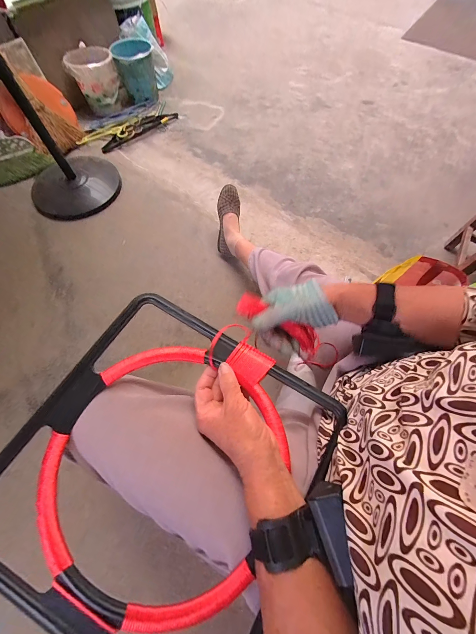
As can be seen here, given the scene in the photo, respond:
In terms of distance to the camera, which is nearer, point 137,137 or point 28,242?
point 28,242

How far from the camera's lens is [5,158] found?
1.125 meters

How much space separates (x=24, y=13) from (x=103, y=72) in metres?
0.309

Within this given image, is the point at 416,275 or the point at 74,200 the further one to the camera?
the point at 74,200

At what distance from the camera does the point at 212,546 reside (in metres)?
0.280

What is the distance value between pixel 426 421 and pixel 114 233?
115.5 cm

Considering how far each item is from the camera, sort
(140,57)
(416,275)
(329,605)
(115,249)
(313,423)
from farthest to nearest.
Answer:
(140,57) → (115,249) → (416,275) → (313,423) → (329,605)

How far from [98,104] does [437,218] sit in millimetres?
1738

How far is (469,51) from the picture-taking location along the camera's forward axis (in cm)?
132.0

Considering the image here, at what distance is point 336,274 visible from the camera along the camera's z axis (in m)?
0.994

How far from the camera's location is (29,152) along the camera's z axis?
3.772 ft

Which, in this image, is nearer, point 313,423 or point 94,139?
point 313,423

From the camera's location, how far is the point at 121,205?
107.3 cm

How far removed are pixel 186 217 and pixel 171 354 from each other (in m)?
0.897

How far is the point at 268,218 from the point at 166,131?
81.3 centimetres

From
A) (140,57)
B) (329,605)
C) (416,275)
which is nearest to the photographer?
(329,605)

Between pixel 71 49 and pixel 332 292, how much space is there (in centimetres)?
189.7

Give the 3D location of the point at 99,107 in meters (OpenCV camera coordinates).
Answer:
(-0.736, -1.119, 1.375)

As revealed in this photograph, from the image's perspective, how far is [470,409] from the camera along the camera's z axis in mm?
182

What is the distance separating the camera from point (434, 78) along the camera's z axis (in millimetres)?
1352

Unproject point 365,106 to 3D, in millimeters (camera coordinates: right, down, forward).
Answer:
(670, -1105, 1352)

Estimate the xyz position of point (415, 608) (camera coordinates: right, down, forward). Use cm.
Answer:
(9.9, 16.3, 14.4)

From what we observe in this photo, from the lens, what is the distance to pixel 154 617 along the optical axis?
250 millimetres
